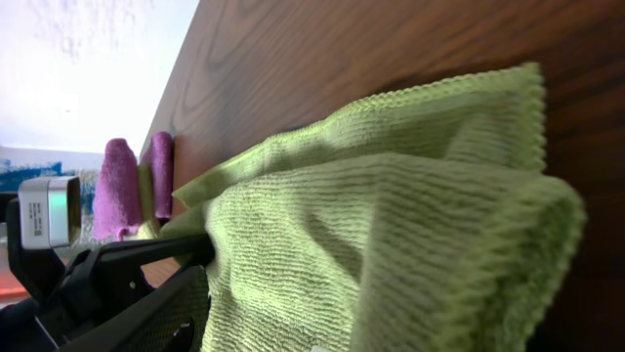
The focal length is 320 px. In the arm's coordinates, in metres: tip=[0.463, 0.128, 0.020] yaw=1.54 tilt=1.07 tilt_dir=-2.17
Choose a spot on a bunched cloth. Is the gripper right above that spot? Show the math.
Bunched cloth: at (392, 204)
Where the gripper would land: (343, 284)
Offset right in the picture ≈ 0.024 m
Offset up in the picture ≈ 0.026 m
Picture right, in the arm's axes = (cos(yaw), sin(yaw)) = (cos(1.54), sin(1.54)) = (0.031, 1.000)
Picture up, in the arm's axes = (-sin(yaw), cos(yaw)) = (-1.000, 0.031)
Move = offset right × picture right + offset up × picture up = 0.024 × (0.031, 1.000) + 0.026 × (-1.000, 0.031) = (-0.025, 0.025) m
New position = tip + move = (0.463, 0.128) + (-0.025, 0.025) = (0.438, 0.153) m
Length of the move = √((-0.025)² + 0.025²) = 0.035 m
Lined up (within 0.02 m)? 0.035 ≥ 0.02, so no
